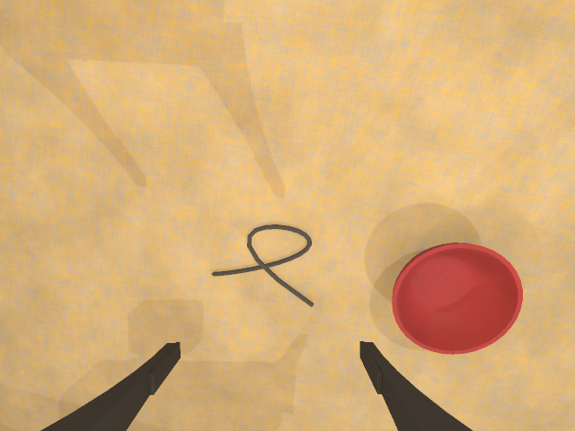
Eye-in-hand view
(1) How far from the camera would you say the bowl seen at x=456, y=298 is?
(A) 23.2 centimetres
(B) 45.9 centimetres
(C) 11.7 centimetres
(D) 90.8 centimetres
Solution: A
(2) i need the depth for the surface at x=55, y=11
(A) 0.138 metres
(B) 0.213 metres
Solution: B
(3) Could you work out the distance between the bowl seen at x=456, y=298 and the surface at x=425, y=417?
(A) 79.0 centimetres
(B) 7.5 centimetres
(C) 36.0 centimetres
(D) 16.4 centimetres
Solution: D
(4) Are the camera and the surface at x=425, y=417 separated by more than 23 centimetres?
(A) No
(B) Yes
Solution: A
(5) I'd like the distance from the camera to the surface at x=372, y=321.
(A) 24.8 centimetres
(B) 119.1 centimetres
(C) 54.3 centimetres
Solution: A
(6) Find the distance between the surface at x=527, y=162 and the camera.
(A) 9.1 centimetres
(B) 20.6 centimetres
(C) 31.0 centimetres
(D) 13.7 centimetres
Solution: B
